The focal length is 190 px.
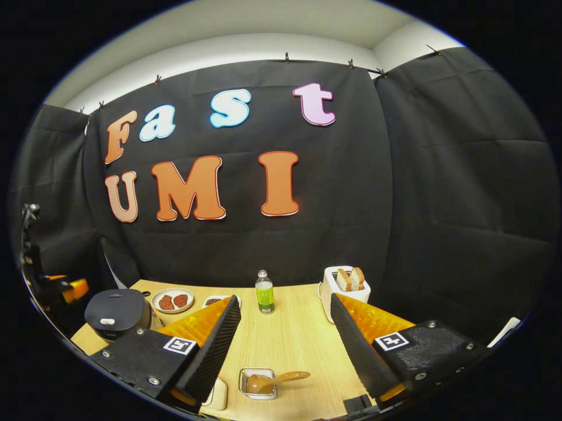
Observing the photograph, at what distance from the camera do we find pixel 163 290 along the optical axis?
0.697 meters

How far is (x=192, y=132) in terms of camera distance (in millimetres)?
733

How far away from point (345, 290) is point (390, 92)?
42.80 inches

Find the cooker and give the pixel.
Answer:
(117,313)

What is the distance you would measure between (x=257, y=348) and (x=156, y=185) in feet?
2.926

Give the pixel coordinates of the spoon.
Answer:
(271, 382)

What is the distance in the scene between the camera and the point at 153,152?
2.416 ft

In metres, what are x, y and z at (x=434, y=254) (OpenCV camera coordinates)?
(0.625, 0.198, 0.546)

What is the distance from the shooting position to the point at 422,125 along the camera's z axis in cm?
55.8

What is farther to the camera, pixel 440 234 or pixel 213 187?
pixel 213 187

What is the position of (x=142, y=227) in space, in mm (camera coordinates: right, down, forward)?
(-749, 100, 803)

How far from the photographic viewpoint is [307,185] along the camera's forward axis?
31.44 inches

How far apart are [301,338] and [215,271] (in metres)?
0.573

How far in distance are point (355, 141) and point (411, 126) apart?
1.008 ft

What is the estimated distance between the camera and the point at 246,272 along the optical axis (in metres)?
0.853

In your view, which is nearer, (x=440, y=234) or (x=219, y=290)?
(x=440, y=234)

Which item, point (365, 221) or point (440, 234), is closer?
point (440, 234)

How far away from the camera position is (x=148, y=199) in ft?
2.548

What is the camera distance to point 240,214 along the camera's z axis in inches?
31.76
